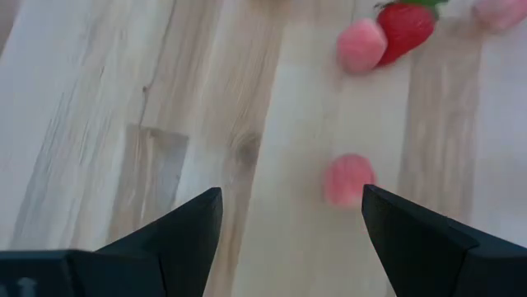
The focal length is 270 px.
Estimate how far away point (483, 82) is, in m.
0.175
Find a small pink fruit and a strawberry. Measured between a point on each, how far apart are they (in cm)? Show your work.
Small pink fruit: pixel (348, 179), depth ≈ 14.1 cm
Strawberry: pixel (405, 30), depth ≈ 15.3 cm
Difference across the image ≈ 9.3 cm
Depth difference = 15.3 − 14.1 = 1.2 cm
Distance = √(difference across the image² + depth difference²) = √(9.3² + 1.2²) = 9.4 cm
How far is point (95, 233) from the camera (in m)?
0.154
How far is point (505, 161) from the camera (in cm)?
16.6
